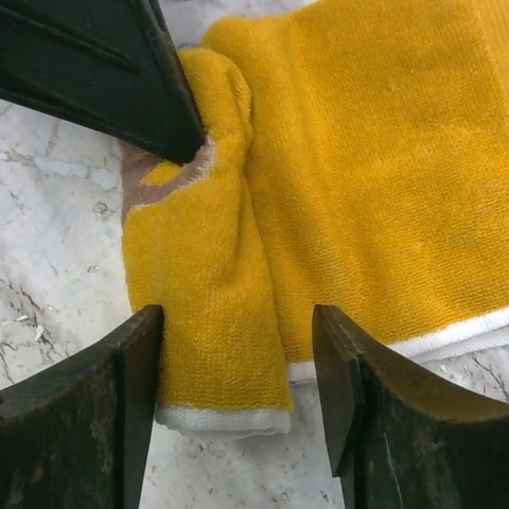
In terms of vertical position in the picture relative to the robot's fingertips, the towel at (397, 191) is further up.
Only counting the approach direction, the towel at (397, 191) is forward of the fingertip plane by 4.0 cm.
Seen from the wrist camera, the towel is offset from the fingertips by 5.5 cm to the right.
